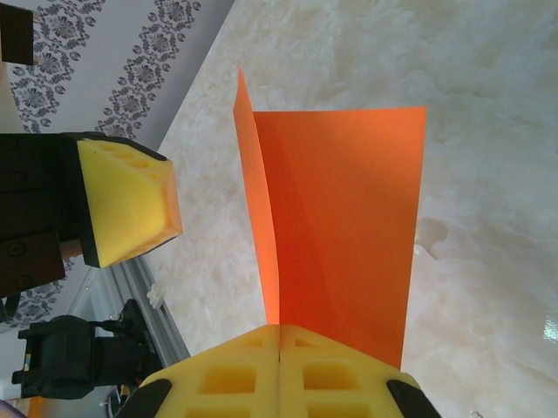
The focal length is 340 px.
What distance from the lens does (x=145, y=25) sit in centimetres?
57.1

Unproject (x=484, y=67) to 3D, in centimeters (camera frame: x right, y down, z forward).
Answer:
(16.3, -11.6, 26.9)

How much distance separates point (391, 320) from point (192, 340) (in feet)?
1.183

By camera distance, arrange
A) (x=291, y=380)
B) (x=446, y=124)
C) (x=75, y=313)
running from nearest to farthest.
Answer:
(x=291, y=380)
(x=446, y=124)
(x=75, y=313)

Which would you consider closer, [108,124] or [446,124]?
[446,124]

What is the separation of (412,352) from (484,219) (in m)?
0.110

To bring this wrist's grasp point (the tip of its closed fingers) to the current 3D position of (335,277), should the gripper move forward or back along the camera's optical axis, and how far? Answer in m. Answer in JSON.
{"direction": "forward", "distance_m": 0.022}

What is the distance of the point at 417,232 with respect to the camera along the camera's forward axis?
10.70 inches

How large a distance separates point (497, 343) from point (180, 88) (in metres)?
0.618

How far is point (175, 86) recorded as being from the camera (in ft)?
2.086

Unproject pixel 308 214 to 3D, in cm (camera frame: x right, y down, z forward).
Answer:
(0.9, 0.1, 11.2)

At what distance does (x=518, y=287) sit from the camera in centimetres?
21.8

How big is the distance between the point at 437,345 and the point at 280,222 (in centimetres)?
19.4

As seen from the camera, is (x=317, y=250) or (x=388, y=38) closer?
(x=317, y=250)

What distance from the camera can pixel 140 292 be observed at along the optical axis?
54.7 centimetres

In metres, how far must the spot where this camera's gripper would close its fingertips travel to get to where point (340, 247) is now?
0.037

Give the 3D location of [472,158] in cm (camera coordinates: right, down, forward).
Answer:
(14.7, -4.1, 25.8)

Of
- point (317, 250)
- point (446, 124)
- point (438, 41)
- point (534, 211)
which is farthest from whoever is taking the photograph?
point (438, 41)

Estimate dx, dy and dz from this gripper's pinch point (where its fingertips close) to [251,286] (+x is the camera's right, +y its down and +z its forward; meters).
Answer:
(-0.031, 0.046, 0.287)

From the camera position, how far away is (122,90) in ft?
1.961

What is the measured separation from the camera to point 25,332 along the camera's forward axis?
379mm

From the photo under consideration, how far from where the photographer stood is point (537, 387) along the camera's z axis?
0.200 metres

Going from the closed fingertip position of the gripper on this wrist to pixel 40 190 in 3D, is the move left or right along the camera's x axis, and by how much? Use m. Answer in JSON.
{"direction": "left", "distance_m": 0.101}

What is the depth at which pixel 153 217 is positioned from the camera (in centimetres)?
11.5

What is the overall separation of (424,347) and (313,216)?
190 millimetres

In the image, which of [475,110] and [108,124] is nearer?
[475,110]

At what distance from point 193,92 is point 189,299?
1.189ft
